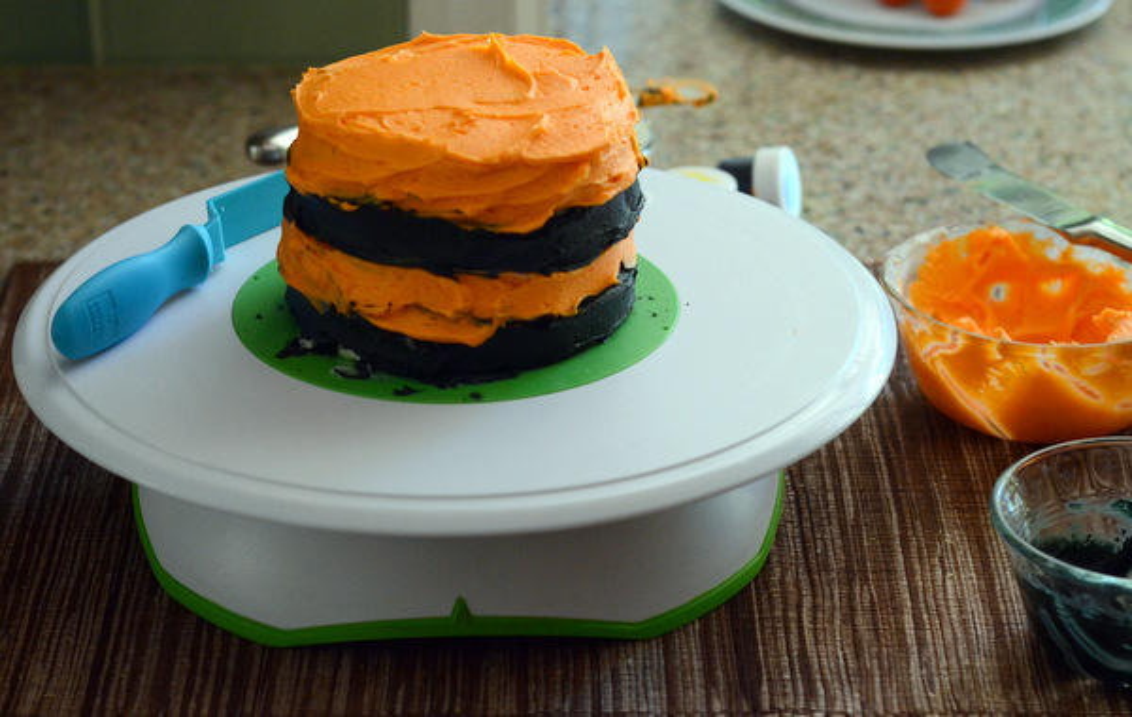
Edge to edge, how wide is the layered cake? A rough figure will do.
12 centimeters

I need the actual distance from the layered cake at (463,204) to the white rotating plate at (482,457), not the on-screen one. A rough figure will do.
9 centimeters

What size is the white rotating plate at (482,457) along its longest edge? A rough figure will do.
30 centimeters

